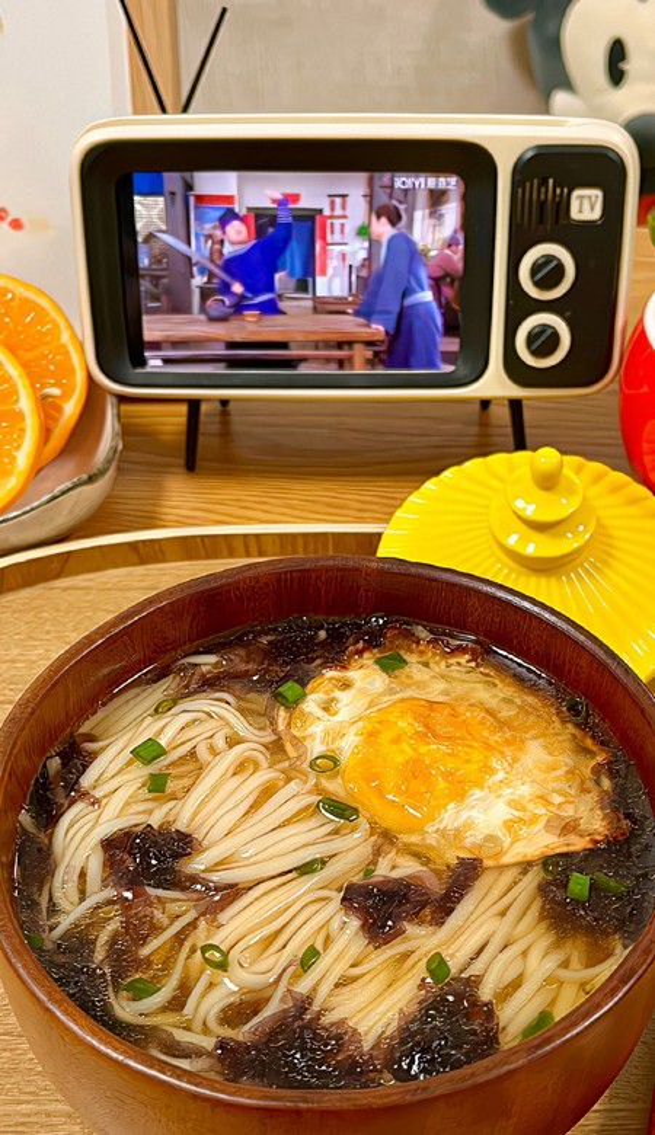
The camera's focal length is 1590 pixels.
Depth ordering question: the retro tv @ (355, 255) in front of the fried egg @ (457, 754) relative to the camera? Answer yes or no.
No.
What's the as-the-crow-flies distance from the retro tv @ (355, 255) to the fried egg @ (457, 754)? Use a full sentence.
The straight-line distance between the retro tv @ (355, 255) and the fried egg @ (457, 754) is 8.8 inches.
How far away does the surface at (466, 767) sit from the point where this was shot? Use a full sentence.
From the look of it, the surface at (466, 767) is 16.5 inches from the camera.
Which is farther away in this picture, the surface at (168, 789) or the surface at (371, 283)? Use a full sentence.
Of the pair the surface at (168, 789) and the surface at (371, 283), the one farther out is the surface at (371, 283).
